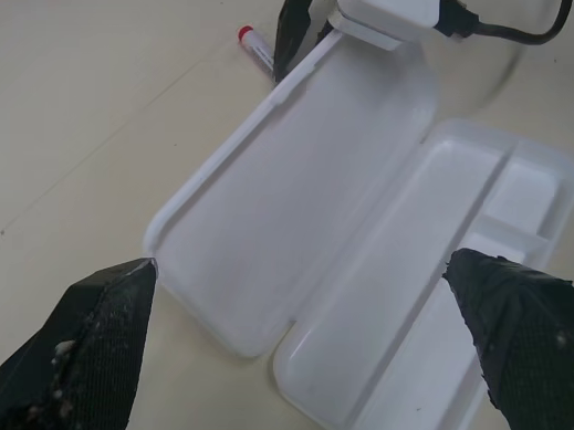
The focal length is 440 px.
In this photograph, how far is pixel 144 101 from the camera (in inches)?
14.10

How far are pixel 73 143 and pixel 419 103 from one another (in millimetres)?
263

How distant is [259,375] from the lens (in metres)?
0.231

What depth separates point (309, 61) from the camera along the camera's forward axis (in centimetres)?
21.5

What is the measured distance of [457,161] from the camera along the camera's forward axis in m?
0.298

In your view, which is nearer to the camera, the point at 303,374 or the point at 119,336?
the point at 119,336

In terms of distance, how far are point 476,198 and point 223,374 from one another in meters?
0.189

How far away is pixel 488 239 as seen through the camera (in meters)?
0.266

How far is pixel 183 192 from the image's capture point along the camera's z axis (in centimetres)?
18.2

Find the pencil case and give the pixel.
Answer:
(306, 184)

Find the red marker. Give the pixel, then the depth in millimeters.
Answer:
[251, 42], 380 millimeters

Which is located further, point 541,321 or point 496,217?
point 496,217

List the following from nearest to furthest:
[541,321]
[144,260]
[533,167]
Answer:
[541,321] → [144,260] → [533,167]

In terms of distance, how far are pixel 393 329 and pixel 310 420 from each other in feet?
0.216

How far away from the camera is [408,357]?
0.231 meters

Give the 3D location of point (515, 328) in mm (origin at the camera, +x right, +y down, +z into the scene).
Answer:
(40, 20, 77)

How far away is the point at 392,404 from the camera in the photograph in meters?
0.219

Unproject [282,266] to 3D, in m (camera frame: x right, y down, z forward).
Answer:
(-0.003, 0.030, 0.247)

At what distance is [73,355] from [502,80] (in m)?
0.359
